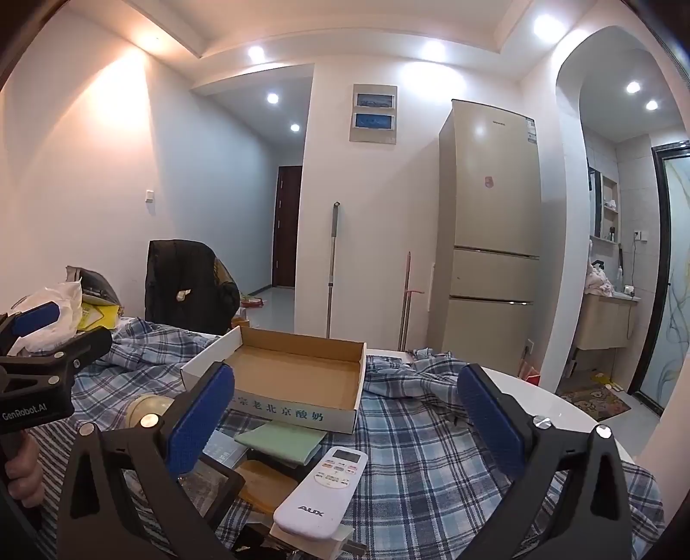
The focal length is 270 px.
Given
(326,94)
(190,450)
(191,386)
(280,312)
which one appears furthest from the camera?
(280,312)

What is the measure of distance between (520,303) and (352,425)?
1.30 meters

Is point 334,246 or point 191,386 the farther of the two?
point 334,246

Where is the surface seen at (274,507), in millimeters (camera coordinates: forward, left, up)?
(151, 55, -175)

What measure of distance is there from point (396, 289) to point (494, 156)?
3.411ft

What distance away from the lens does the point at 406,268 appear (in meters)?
1.69

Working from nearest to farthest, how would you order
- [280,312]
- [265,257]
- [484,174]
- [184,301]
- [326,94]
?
[484,174] → [184,301] → [326,94] → [280,312] → [265,257]

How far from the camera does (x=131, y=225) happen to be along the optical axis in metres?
1.48

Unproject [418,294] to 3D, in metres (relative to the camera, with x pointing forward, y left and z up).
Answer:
(1.710, -0.489, -0.044)

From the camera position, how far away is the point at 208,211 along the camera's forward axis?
8.263 feet

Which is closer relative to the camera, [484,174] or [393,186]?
[484,174]

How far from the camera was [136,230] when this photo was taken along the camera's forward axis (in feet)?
5.04

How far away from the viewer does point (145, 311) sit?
135.4 centimetres

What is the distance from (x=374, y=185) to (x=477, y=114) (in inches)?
32.52

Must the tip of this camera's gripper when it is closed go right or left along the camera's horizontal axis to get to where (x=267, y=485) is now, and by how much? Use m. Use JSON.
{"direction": "left", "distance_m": 0.067}

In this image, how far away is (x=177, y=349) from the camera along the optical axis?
403 millimetres

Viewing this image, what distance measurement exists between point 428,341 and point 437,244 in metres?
0.63

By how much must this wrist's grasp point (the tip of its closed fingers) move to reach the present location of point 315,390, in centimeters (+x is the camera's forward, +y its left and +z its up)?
(23.1, 4.2, -11.2)

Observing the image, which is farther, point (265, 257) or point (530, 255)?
point (265, 257)

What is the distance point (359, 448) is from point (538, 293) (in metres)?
1.72

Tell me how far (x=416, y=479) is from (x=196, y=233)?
2.75 metres

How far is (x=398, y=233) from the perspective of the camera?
1.68 meters

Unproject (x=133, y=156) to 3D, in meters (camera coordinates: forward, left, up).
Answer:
(1.319, 1.569, 0.978)

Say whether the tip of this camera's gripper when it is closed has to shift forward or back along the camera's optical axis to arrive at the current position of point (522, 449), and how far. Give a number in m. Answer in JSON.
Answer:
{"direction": "back", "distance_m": 0.078}

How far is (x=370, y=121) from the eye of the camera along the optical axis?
1.57 meters

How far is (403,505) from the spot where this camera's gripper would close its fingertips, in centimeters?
17.2

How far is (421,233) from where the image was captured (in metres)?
1.66
